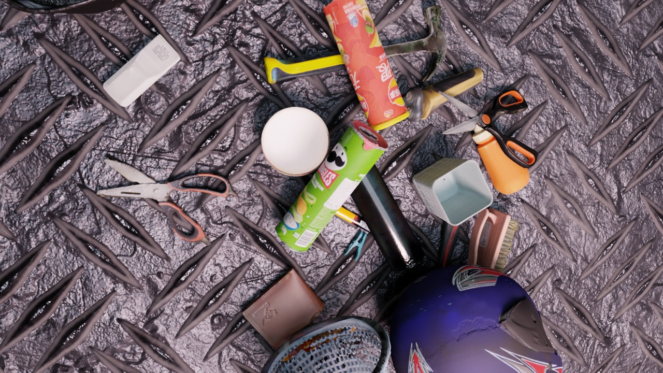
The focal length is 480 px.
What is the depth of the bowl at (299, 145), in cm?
80.3
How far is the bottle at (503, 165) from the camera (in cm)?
88.4
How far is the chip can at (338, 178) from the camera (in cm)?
78.1
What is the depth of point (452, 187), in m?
0.799
